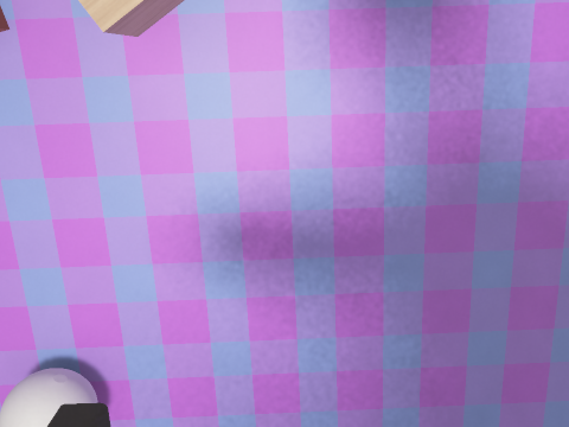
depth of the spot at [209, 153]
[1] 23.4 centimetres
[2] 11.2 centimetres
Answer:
1
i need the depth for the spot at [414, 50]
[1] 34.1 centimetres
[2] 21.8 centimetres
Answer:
2
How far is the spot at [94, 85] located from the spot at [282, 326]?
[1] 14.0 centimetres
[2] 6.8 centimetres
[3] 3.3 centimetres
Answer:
1
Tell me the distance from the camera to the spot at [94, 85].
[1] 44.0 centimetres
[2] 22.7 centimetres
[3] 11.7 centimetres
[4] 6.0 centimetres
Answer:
2
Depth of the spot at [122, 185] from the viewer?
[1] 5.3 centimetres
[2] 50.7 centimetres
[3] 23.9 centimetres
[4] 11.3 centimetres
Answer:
3
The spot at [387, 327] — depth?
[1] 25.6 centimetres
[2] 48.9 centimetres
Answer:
1
